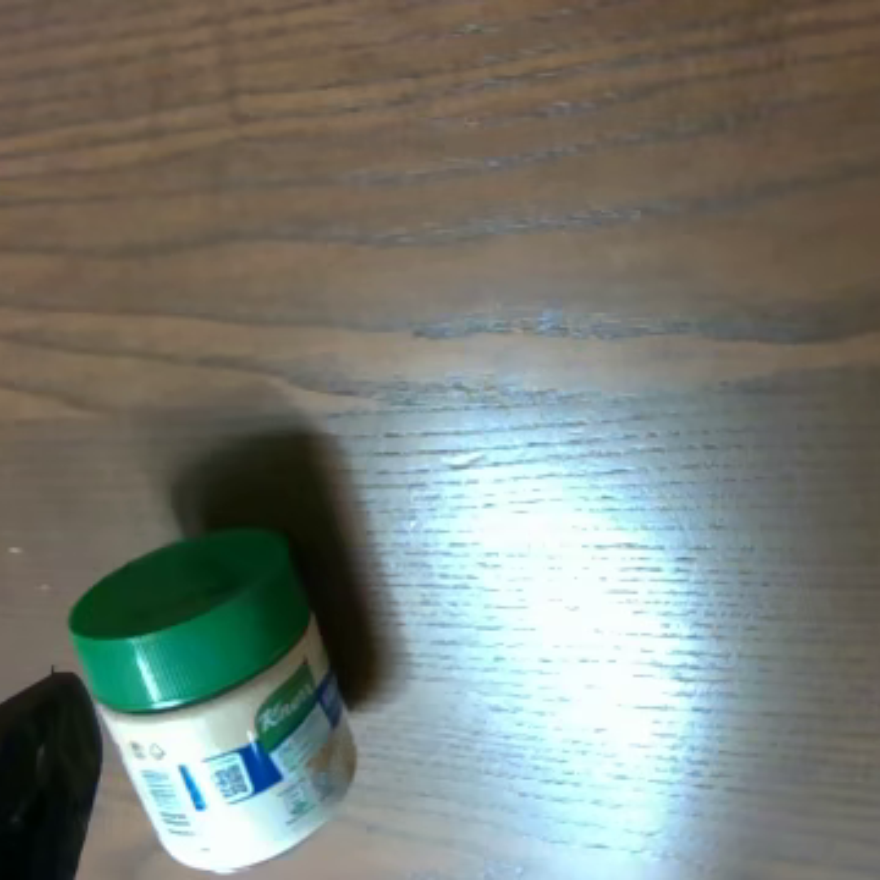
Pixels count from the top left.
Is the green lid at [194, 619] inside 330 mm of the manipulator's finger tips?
yes
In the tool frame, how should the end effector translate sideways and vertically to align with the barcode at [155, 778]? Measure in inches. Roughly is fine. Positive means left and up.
(4, -4)
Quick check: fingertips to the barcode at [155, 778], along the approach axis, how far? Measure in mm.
87
